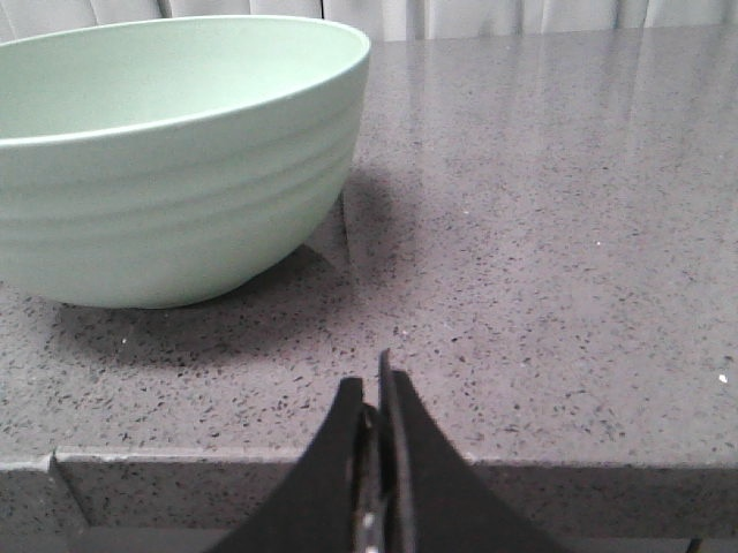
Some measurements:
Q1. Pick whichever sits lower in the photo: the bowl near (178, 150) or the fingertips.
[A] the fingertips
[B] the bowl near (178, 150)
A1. A

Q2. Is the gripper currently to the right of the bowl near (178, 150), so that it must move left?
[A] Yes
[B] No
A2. A

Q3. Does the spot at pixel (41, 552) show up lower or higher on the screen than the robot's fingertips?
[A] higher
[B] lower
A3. B

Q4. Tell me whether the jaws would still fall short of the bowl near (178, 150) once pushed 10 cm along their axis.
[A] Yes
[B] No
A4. B

